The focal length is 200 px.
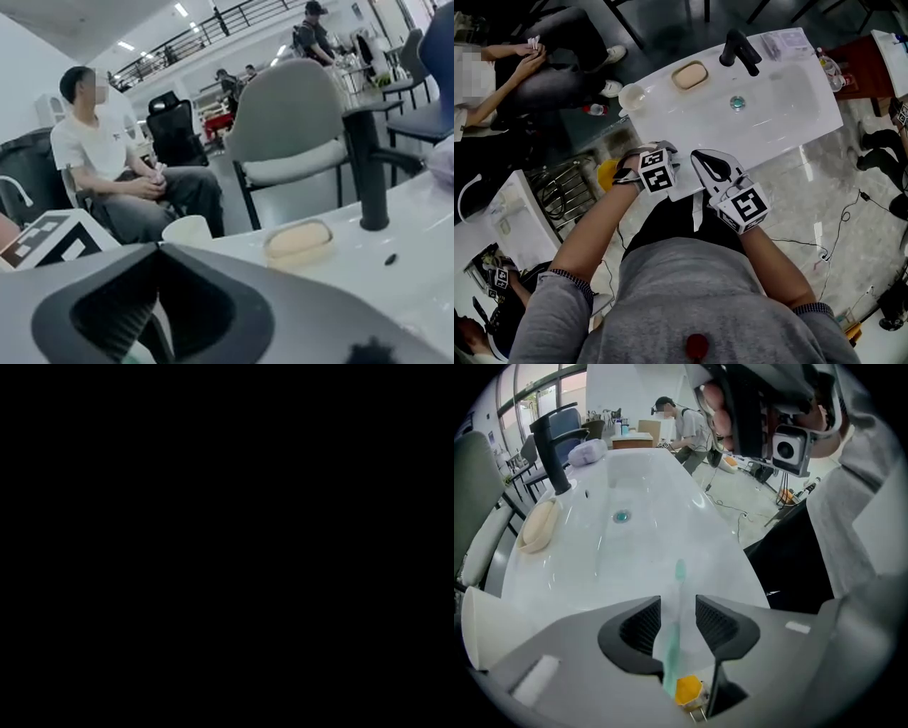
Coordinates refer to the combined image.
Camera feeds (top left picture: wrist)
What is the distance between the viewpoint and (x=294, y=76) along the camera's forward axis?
0.505 m

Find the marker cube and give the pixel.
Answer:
[53, 234]

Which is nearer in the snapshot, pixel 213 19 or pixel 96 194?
pixel 96 194

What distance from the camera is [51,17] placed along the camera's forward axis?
274.2cm

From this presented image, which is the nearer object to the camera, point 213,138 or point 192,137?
point 192,137

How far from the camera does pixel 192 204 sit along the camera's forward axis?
817 mm

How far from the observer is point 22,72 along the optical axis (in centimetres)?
143.5

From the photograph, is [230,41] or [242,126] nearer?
[242,126]

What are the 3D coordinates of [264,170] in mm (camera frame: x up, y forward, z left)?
(42, 801, -146)

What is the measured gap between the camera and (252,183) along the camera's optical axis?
2.782ft

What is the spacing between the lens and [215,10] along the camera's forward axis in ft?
14.369

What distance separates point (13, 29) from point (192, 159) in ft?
10.735

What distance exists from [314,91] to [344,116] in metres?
0.328

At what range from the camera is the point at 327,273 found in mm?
267

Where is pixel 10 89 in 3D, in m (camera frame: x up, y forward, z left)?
(1.020, 1.265, 2.490)

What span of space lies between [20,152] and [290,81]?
1.279 metres

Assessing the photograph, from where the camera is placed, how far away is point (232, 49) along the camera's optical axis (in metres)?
4.537

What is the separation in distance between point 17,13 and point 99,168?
5.794 m
